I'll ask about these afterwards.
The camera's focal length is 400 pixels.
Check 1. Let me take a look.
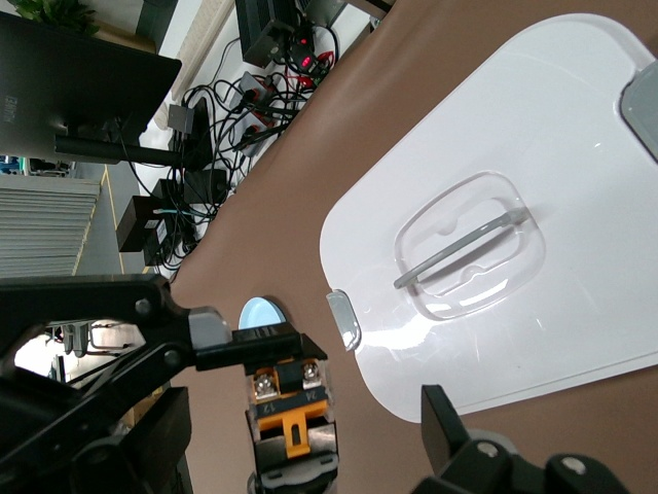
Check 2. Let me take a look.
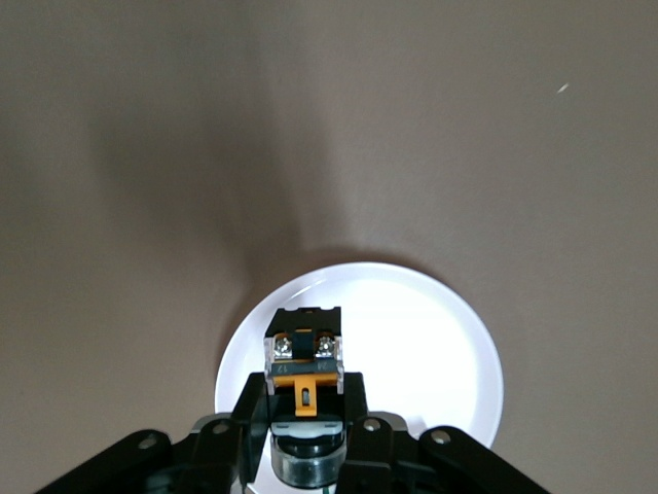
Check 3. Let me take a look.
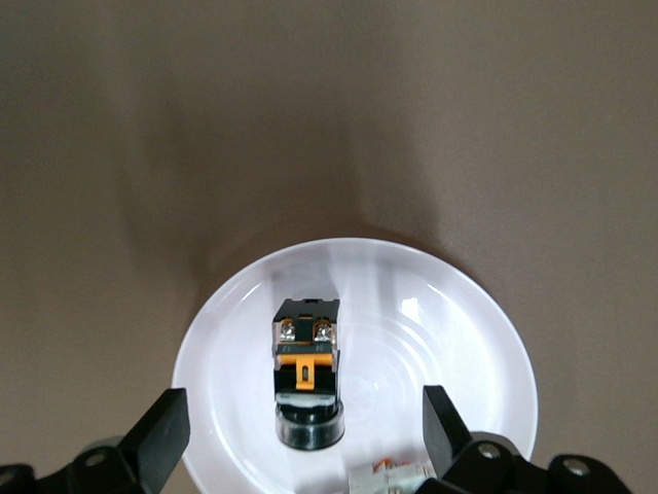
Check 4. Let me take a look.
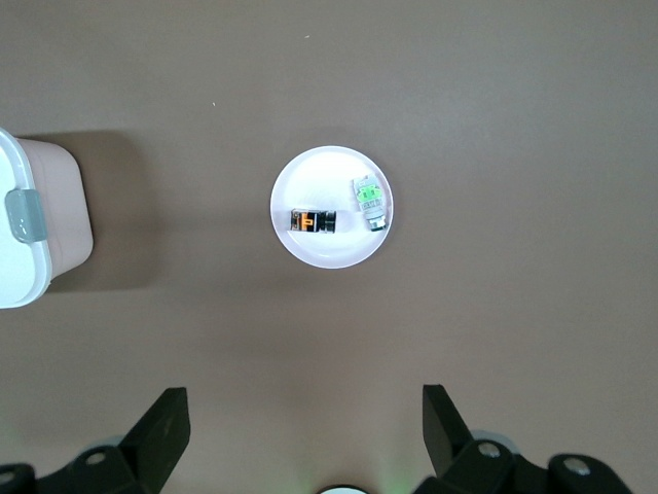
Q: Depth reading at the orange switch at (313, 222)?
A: 58.4cm
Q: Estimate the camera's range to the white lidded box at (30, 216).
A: 48.5cm
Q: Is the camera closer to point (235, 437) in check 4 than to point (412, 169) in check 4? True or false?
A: False
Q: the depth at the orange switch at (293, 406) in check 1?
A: 13.2cm
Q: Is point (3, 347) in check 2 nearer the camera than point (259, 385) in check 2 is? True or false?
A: False
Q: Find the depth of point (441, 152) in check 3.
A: 19.2cm
